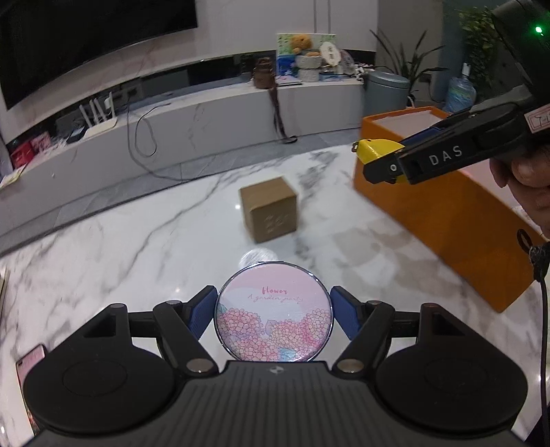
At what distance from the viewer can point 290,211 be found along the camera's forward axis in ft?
0.990

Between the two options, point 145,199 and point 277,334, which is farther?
point 145,199

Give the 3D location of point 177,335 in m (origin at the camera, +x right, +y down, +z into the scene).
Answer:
(-0.032, 0.034, 0.073)

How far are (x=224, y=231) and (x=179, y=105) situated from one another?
42.04 inches

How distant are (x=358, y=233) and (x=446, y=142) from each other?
223 mm

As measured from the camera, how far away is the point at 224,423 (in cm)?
4.0

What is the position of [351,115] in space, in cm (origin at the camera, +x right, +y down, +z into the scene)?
(46.4, -70.1, 142.6)

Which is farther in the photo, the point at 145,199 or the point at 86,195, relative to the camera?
the point at 86,195

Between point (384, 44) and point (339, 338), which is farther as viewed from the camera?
point (384, 44)

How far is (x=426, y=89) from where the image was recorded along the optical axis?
68.80 inches

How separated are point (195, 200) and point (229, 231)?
9.5cm

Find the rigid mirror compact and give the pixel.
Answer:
[273,314]

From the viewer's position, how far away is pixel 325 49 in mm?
1250

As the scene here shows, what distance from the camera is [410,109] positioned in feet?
1.159

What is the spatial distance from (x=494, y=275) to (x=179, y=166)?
4.429 feet

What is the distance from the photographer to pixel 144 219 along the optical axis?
1.189 feet

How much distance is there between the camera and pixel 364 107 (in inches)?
54.17

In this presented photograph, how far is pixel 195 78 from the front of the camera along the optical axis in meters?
1.268
